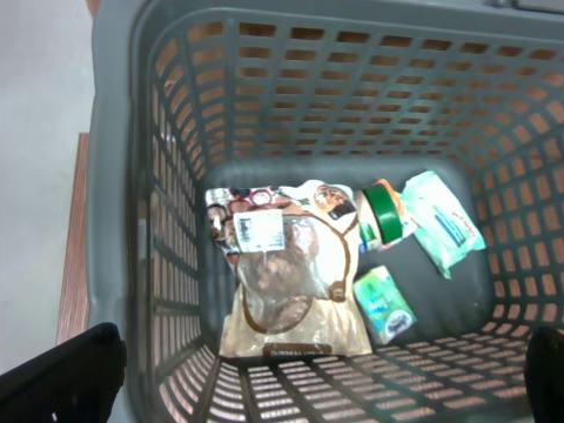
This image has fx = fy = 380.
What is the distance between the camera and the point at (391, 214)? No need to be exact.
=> Approximately 39 cm
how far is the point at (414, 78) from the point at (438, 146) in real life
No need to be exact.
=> Approximately 16 cm
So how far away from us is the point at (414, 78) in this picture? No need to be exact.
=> Approximately 34 cm
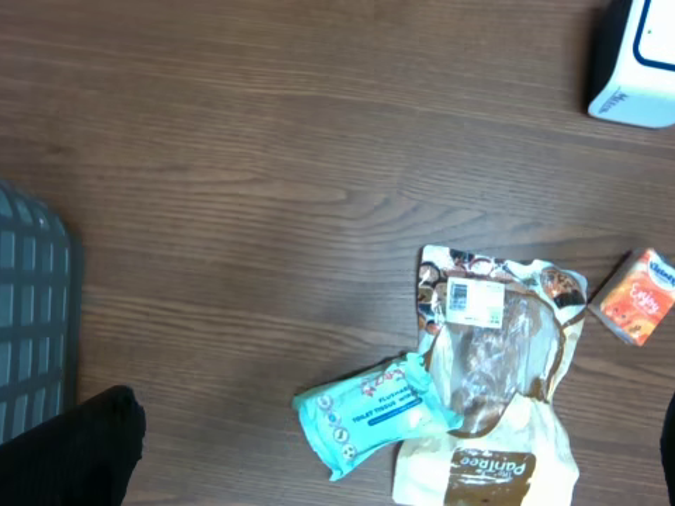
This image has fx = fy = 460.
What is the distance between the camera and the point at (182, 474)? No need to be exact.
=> Approximately 40 cm
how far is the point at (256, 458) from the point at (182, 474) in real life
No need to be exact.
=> Approximately 6 cm
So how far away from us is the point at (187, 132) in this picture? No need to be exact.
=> Approximately 43 cm
